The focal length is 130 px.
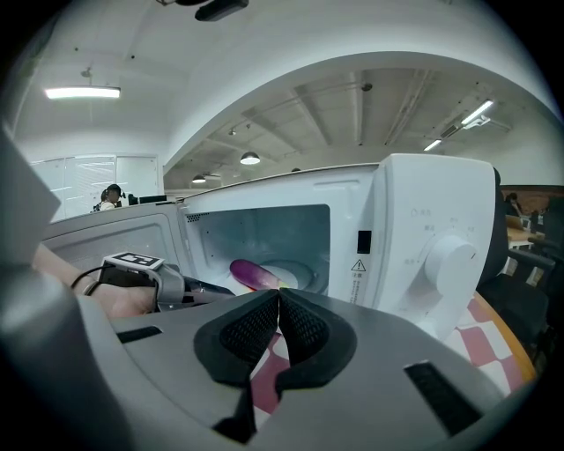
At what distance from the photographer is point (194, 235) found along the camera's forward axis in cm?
26.6

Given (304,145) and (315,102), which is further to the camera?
(304,145)

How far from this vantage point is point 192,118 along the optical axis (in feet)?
5.268

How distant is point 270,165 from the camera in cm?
587.3

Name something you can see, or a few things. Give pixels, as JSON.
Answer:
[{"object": "white microwave", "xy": [440, 255]}]

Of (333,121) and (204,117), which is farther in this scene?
(333,121)

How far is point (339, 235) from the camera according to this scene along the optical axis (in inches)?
4.53

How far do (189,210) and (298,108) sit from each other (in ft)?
13.422

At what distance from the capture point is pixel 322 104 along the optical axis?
8.926ft

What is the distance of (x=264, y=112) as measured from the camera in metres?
2.902

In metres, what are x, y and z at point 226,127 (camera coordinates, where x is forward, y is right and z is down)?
(3.042, -1.465, -2.595)

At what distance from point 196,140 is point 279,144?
3.574m

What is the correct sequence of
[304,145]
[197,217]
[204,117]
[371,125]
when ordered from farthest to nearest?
[304,145] > [371,125] > [204,117] > [197,217]

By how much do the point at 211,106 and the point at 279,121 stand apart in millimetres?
2693

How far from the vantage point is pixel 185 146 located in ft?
6.091

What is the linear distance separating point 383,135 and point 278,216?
5.616 m

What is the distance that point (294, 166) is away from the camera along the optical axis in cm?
558.2

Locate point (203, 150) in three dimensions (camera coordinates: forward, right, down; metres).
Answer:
(3.770, -2.588, -2.412)
